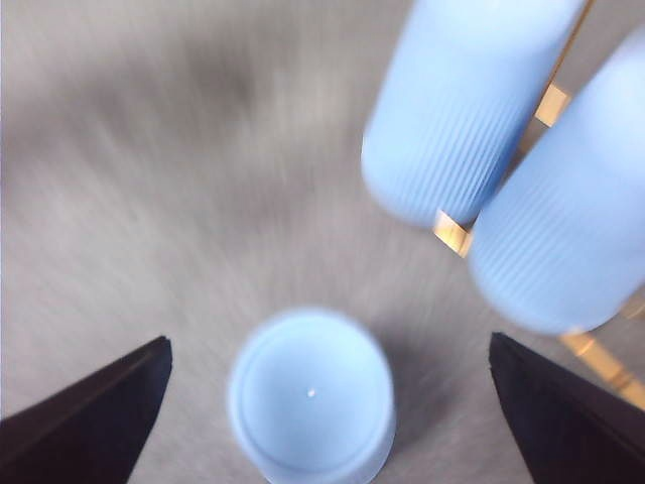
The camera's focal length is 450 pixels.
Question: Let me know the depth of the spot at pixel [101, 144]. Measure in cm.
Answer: I'd estimate 33.0 cm.

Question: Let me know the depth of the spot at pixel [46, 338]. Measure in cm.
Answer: I'd estimate 27.5 cm.

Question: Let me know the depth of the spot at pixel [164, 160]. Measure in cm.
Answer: I'd estimate 32.4 cm.

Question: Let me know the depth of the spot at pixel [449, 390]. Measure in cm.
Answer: I'd estimate 26.0 cm.

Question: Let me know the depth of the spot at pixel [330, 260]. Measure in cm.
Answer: I'd estimate 29.3 cm.

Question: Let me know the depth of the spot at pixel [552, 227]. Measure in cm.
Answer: I'd estimate 18.2 cm.

